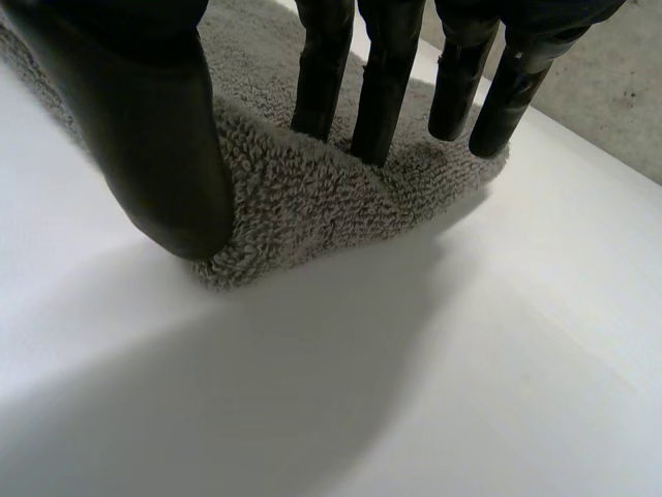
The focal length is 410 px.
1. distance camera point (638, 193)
approximately 51.4 cm
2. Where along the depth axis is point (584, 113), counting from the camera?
approximately 60.4 cm
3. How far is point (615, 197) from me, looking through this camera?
approximately 48.3 cm
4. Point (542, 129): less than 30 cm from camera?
no
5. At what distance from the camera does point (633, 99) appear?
approximately 56.4 cm
